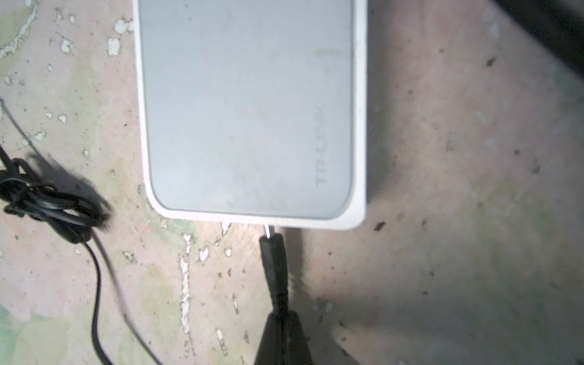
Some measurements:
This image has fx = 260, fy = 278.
Prompt: When you look at this photo, can you tell me which of the two, the spot at (269, 300) or the spot at (240, 30), is positioned farther away from the camera that took it? Tell me briefly.
Response: The spot at (269, 300) is the more distant one.

Prompt: Distance of the spot at (442, 153) from the lens? [cm] Tell me briefly.
Response: 7.9 centimeters.

Prompt: Estimate depth: the plug at pixel (274, 258). [cm] Tell me briefly.
Response: Somewhere near 8.6 centimeters.

Prompt: Give me the depth of the spot at (493, 303). [cm] Tell me briefly.
Response: 8.0 centimeters.

Prompt: Check if the spot at (19, 195) is closer to camera than the spot at (497, 261). Answer yes or no.
Response: No

Prompt: Give the depth of the spot at (462, 148) relative to the camera. [cm] Tell me briefly.
Response: Approximately 7.7 centimeters.

Prompt: For the log: distance between the spot at (269, 300) and the plug at pixel (274, 258)? [cm] Tell me briefly.
Response: Roughly 2.4 centimeters in a straight line.

Prompt: Give the 3D distance separating the spot at (462, 148) and the spot at (497, 261). [cm] Tell me briefly.
Response: Looks like 3.2 centimeters.

